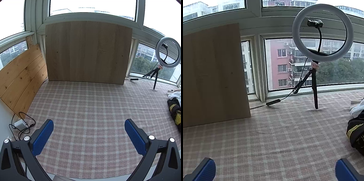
Q1. Give me the range from the camera to the spot at [317, 107].
A: 26.4 inches
B: 54.8 inches
C: 113.8 inches
D: 236.2 inches
A1. A

Q2. How far off is the black tripod at [314, 82] from whoever took this picture?
A: 52.9 inches
B: 25.8 inches
C: 108.3 inches
A2. B

Q3. Which has the lower depth value, the spot at [239, 76] or the spot at [331, 174]?
A: the spot at [239, 76]
B: the spot at [331, 174]
A3. B

Q4. Give the range difference of the spot at [357, 58] relative to the spot at [331, 174].
A: 8.2 inches
B: 17.7 inches
A4. B

Q5. Tell me the distance between the camera and the spot at [200, 86].
A: 6.6 inches
B: 12.1 inches
C: 22.2 inches
D: 40.7 inches
A5. C

Q6. Please give distance of the spot at [317, 107] from the black tripod at [314, 82].
A: 1.7 inches
B: 4.9 inches
C: 2.9 inches
D: 1.0 inches
A6. B

Q7. Camera-to-spot at [357, 46] range?
A: 52.8 inches
B: 30.2 inches
C: 92.3 inches
A7. B

